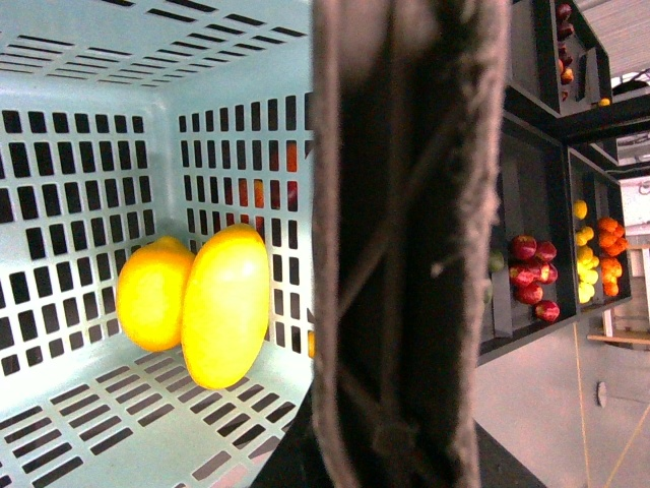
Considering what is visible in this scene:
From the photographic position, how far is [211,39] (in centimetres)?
12.7
